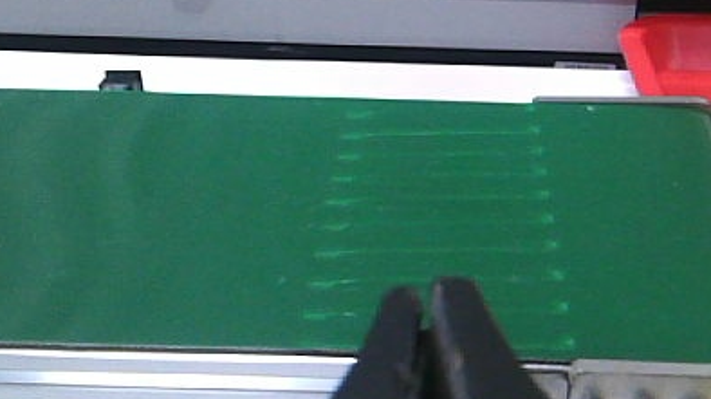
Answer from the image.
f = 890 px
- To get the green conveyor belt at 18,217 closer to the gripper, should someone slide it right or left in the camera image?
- right
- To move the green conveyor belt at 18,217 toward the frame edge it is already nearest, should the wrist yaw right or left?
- right
